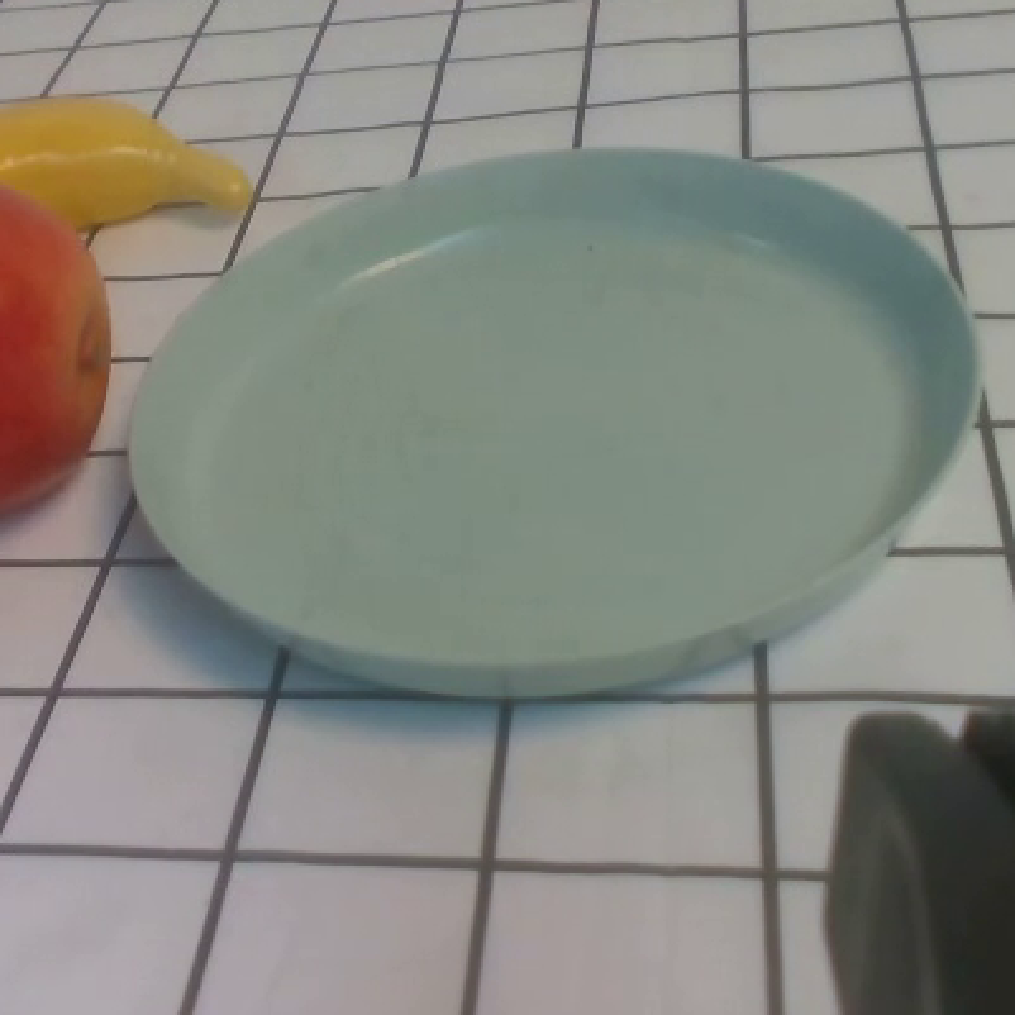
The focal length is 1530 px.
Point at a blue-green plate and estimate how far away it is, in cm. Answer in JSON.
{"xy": [558, 413], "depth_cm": 36.8}
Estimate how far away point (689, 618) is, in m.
0.31
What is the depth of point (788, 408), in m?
0.35
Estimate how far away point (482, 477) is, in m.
0.35
